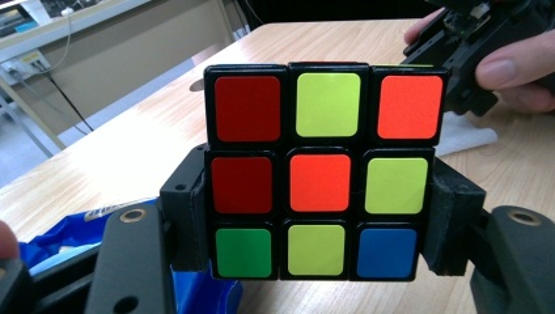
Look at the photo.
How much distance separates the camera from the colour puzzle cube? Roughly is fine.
7cm
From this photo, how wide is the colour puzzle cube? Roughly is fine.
6cm
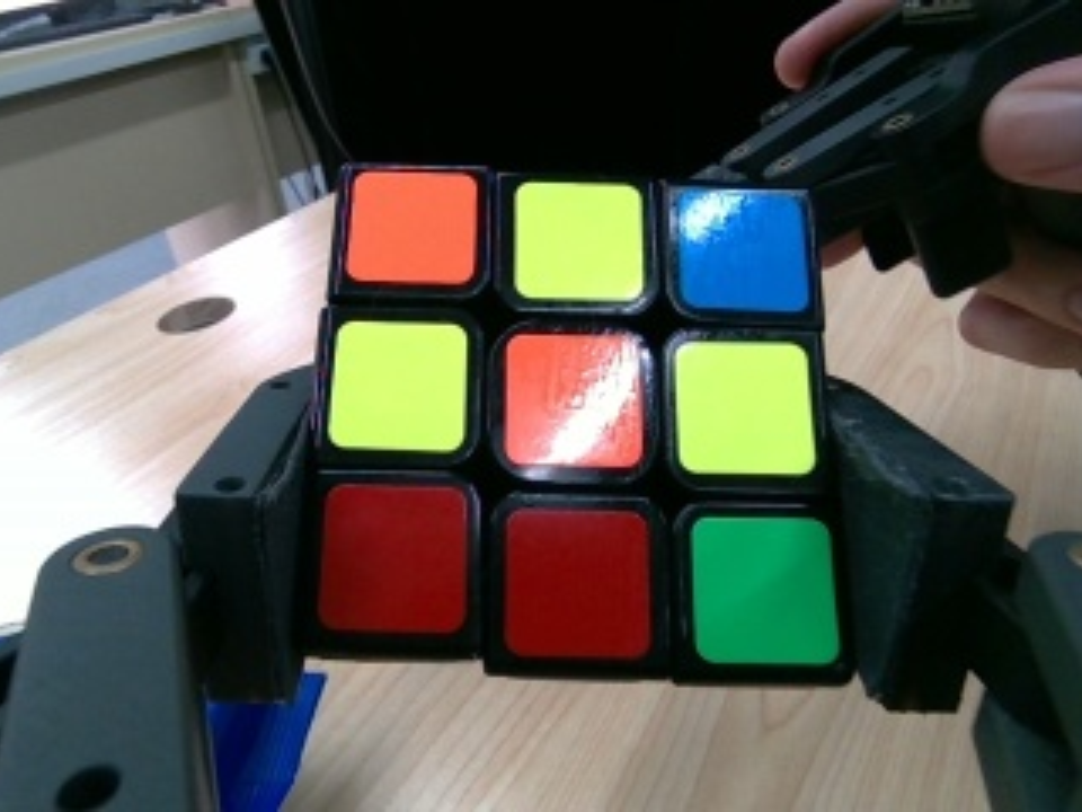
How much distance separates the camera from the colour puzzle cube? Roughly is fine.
8cm
